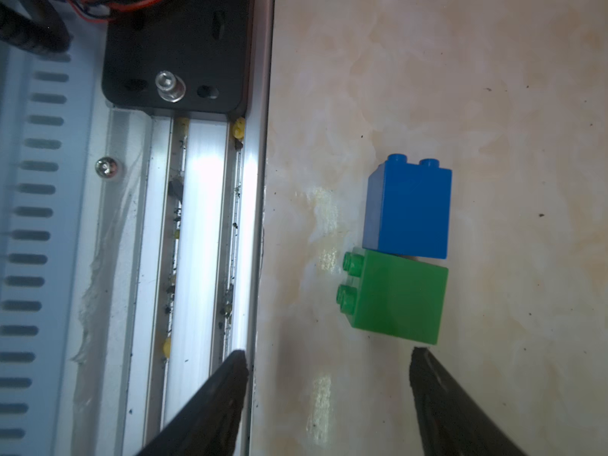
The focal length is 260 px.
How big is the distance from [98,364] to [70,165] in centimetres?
9.4

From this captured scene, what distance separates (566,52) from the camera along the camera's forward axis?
145 millimetres

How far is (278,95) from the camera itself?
0.475 ft

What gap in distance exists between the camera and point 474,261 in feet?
0.460

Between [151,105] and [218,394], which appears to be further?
[151,105]

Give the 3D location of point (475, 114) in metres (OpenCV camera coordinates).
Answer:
(0.104, -0.064, 0.144)

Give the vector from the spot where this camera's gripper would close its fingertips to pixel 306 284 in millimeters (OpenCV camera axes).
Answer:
(-8, -20, 44)

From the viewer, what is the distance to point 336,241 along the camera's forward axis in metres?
0.141

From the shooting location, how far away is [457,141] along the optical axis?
0.143 metres

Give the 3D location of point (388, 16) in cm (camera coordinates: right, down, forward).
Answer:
(5.2, -11.9, 14.6)

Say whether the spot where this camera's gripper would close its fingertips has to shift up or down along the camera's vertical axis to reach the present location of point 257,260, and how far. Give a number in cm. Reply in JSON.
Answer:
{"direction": "up", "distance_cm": 3.1}

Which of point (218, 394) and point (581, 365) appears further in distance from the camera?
point (581, 365)

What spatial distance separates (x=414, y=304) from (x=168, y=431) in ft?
0.303

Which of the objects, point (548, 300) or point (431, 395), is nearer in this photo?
point (431, 395)

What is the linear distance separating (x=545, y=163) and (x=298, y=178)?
0.151 m

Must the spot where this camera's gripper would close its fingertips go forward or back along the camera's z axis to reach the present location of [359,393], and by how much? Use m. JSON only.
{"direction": "forward", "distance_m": 0.042}

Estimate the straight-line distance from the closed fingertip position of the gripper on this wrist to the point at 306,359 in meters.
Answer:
0.047

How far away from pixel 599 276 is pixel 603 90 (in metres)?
0.111

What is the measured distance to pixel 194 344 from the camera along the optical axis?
0.459 feet

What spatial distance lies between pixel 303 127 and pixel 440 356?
5.63 inches

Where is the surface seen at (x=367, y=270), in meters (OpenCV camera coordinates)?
(0.028, 0.017, 0.109)

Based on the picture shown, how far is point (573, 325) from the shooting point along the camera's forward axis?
0.456ft

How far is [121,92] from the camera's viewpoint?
136 millimetres

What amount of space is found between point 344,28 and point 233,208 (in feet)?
0.385

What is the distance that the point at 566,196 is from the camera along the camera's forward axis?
0.142m
